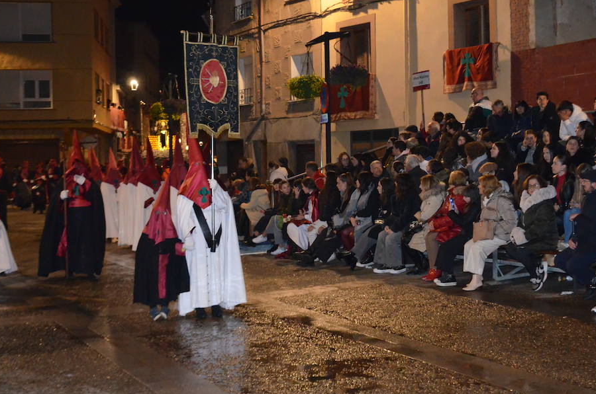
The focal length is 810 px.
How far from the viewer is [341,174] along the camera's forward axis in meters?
15.2

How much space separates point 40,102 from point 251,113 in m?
14.1

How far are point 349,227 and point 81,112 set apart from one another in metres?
27.5

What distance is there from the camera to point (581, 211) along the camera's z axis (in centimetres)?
997

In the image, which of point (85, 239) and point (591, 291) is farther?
point (85, 239)

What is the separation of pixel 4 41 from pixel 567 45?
93.9 feet

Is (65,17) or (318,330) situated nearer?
(318,330)

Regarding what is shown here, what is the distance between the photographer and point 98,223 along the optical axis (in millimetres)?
13497

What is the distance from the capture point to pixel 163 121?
41.6 metres

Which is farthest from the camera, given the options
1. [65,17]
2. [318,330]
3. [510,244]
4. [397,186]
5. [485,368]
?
[65,17]

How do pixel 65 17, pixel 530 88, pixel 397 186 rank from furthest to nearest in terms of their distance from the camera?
pixel 65 17 > pixel 530 88 > pixel 397 186

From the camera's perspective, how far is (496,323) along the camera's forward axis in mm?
8834

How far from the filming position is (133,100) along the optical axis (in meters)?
63.6

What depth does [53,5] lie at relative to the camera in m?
38.5

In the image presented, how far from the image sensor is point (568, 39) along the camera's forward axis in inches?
748

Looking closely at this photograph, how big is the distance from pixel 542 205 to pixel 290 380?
540 cm

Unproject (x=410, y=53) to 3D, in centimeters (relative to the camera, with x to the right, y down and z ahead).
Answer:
(315, -400, 2237)

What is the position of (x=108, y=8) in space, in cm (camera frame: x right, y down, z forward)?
(-1090, -1086, 4719)

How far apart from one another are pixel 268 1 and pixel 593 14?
12.2 meters

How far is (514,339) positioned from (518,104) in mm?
7589

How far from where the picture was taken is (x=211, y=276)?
9.72 metres

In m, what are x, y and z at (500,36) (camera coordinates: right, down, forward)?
(4.99, -3.98, 19.65)
